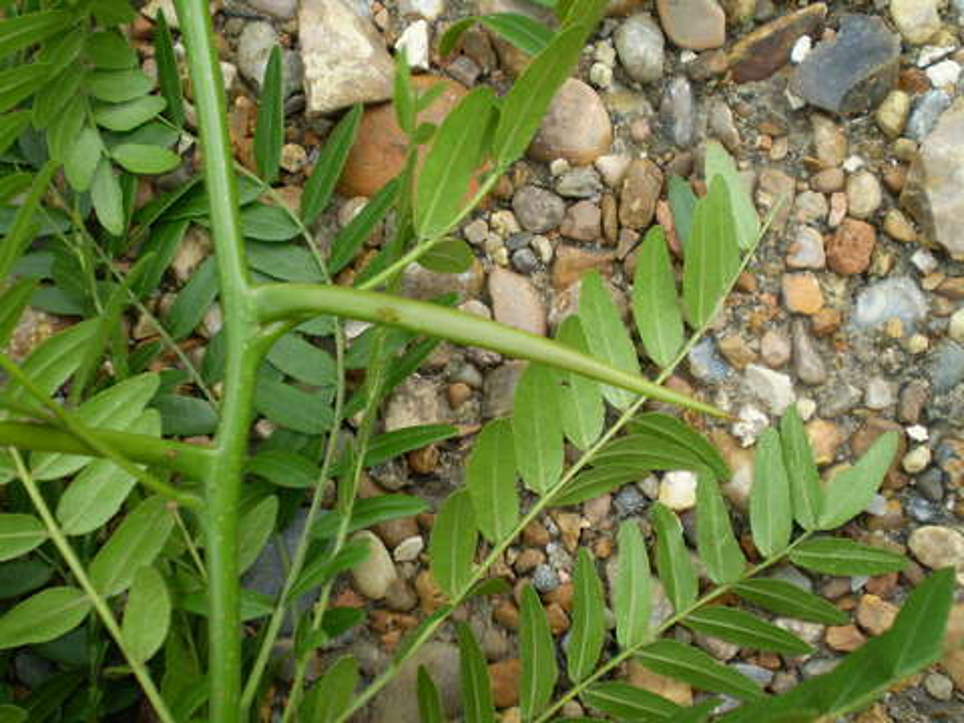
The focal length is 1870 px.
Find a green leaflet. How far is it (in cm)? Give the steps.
Location: (709, 256)
Endpoints: (699, 328), (721, 179)
Apparent span = √((721 − 699)² + (328 − 179)²) = 151 px
True span ≈ 3.1 cm
Depth = focal length × true span / apparent span = 1870 × 3.1 / 151 = 38.4 cm
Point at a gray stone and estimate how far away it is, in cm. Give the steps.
Location: (850, 67)
Endpoints: (808, 101), (894, 35)
Apparent span = √((894 − 808)² + (101 − 35)²) = 108 px
True span ≈ 2.5 cm
Depth = focal length × true span / apparent span = 1870 × 2.5 / 108 = 43.3 cm
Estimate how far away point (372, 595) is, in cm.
41.9
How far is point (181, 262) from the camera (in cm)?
42.1
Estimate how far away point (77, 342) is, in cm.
35.2
